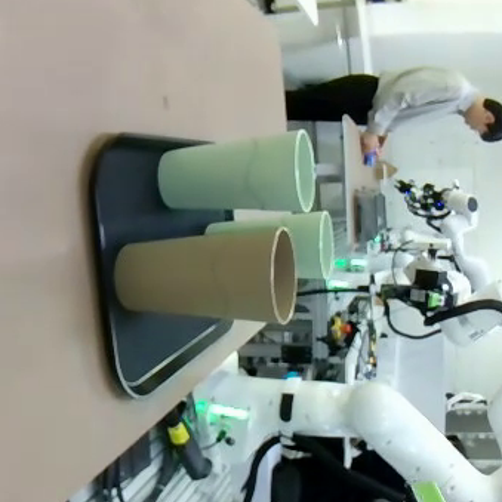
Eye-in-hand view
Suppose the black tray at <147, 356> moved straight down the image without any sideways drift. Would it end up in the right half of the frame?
No
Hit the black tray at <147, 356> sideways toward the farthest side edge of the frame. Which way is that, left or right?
Right
